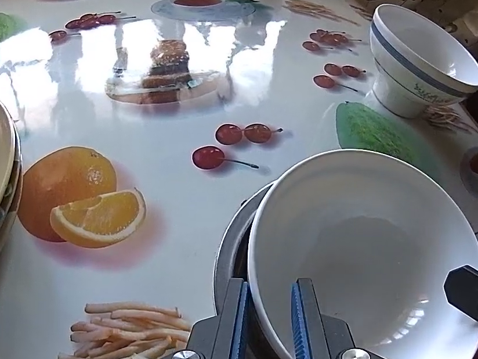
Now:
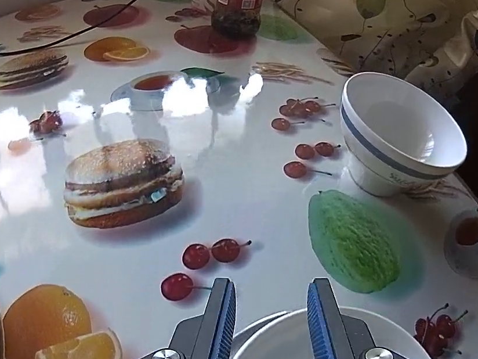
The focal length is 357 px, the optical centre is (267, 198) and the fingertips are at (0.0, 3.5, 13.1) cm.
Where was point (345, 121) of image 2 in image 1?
[376, 36]
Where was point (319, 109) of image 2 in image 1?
[346, 41]
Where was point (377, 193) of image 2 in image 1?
[400, 113]
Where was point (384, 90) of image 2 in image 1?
[412, 21]
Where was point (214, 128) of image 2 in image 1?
[249, 42]
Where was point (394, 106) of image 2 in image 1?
[421, 33]
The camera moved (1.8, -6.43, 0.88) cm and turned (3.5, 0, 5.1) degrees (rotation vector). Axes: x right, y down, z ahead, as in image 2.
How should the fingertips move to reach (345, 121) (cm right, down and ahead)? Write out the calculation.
In image 1: (376, 36)
Lens distortion: too large to triangulate
Depth ≈ 25.6 cm
Right of the camera ≈ 5.7 cm
Down from the camera ≈ -5.8 cm
Offset = (right, down, depth) − fingertips = (5.7, -5.8, 25.6) − (0.0, 3.5, 13.1) = (5.7, -9.3, 12.5) cm
Between the fingers? no
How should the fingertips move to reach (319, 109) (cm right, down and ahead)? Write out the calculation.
In image 1: (346, 41)
Lens distortion: too large to triangulate
Depth ≈ 36.1 cm
Right of the camera ≈ 5.4 cm
Down from the camera ≈ -9.3 cm
Offset = (right, down, depth) − fingertips = (5.4, -9.3, 36.1) − (0.0, 3.5, 13.1) = (5.4, -12.8, 23.0) cm
Between the fingers? no
